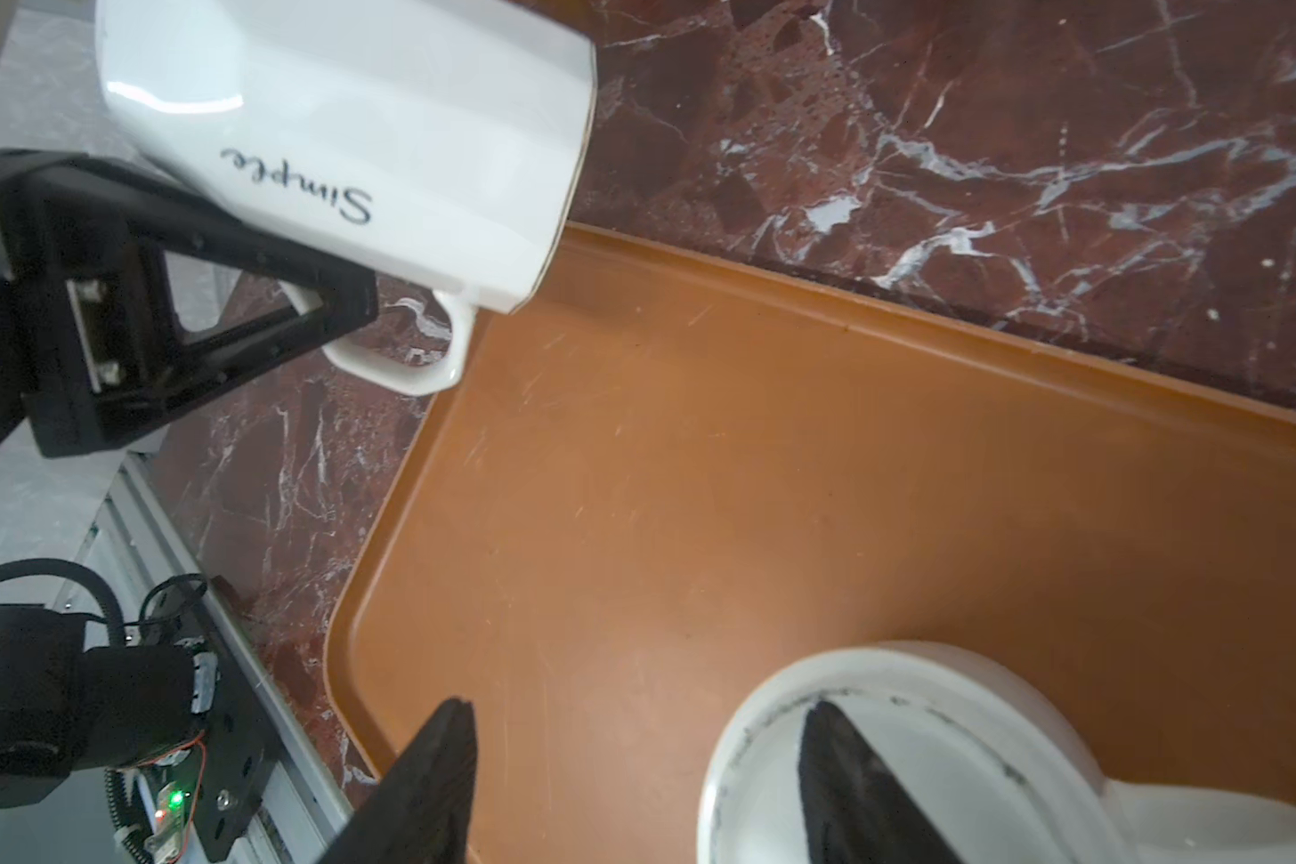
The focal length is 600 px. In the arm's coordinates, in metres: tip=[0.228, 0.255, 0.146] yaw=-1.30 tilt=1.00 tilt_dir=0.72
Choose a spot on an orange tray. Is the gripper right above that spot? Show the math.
Orange tray: pixel (731, 471)
Spot straight below the gripper: (753, 703)
Error right in the picture ≈ -0.035 m
Error up in the picture ≈ 0.072 m
Picture right, in the arm's axes = (cos(yaw), sin(yaw)) = (cos(-1.30), sin(-1.30)) = (0.267, -0.964)
Picture up, in the arm's axes = (-sin(yaw), cos(yaw)) = (0.964, 0.267)
Move = error right * picture right + error up * picture up = -0.035 * (0.267, -0.964) + 0.072 * (0.964, 0.267) = (0.060, 0.053) m
Target = tip + move = (0.228, 0.255) + (0.060, 0.053) = (0.288, 0.308) m
Length of the move = sqrt(0.060^2 + 0.053^2) = 0.080 m
Lined up (within 0.02 m)? 0.080 >= 0.02, so no
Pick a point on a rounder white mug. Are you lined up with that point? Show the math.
Rounder white mug: pixel (351, 96)
Spot straight below the gripper: (753, 703)
Error right in the picture ≈ -0.053 m
Error up in the picture ≈ 0.125 m
Picture right, in the arm's axes = (cos(yaw), sin(yaw)) = (cos(-1.30), sin(-1.30)) = (0.267, -0.964)
Picture up, in the arm's axes = (-sin(yaw), cos(yaw)) = (0.964, 0.267)
Move = error right * picture right + error up * picture up = -0.053 * (0.267, -0.964) + 0.125 * (0.964, 0.267) = (0.106, 0.084) m
Target = tip + move = (0.228, 0.255) + (0.106, 0.084) = (0.334, 0.339) m
Length of the move = sqrt(0.106^2 + 0.084^2) = 0.135 m
Lined up (within 0.02 m)? 0.135 >= 0.02, so no
